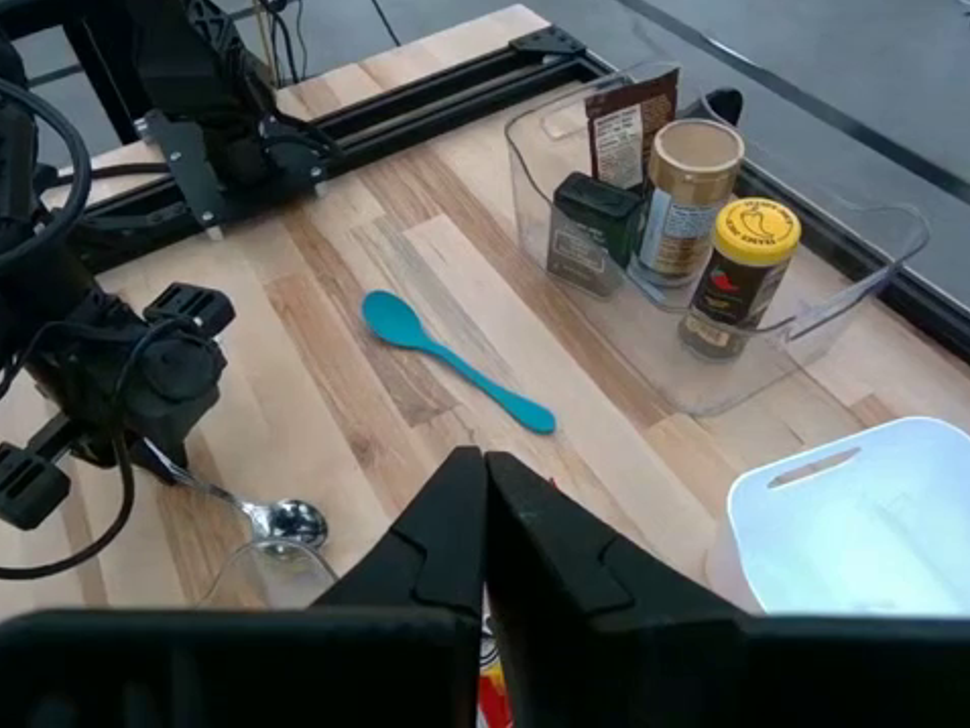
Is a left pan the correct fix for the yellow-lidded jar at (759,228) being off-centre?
No.
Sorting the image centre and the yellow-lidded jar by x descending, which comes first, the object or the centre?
The object.
